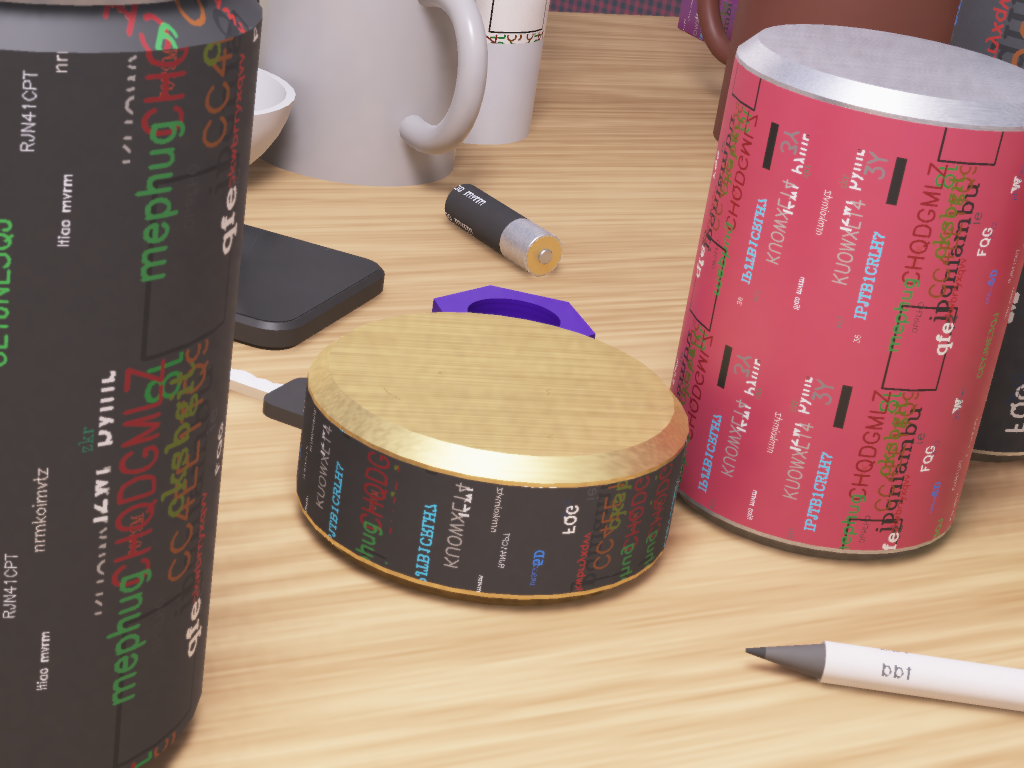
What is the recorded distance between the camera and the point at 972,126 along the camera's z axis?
0.370 m

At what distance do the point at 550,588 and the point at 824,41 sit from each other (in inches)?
5.60

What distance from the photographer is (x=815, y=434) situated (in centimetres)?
39.8

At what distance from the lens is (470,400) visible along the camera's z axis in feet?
1.247

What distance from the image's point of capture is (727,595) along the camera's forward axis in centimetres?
39.1

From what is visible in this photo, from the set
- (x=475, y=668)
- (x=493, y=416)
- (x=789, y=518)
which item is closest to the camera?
(x=475, y=668)

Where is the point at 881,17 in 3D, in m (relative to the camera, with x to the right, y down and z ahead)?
(0.144, -0.143, 0.695)

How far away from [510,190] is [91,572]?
392mm

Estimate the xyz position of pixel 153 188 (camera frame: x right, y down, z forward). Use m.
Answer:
(-0.050, -0.028, 0.251)

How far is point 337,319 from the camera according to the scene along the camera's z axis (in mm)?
502

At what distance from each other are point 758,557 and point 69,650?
0.184 m

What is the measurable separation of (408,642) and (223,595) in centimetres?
3.9

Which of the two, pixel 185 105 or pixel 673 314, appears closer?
pixel 185 105

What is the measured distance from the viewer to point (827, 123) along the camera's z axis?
0.375m

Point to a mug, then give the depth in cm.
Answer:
(375, 86), 61.1 cm

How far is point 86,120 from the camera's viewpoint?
24.0cm

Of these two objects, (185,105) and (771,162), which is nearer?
(185,105)

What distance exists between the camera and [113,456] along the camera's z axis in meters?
0.264
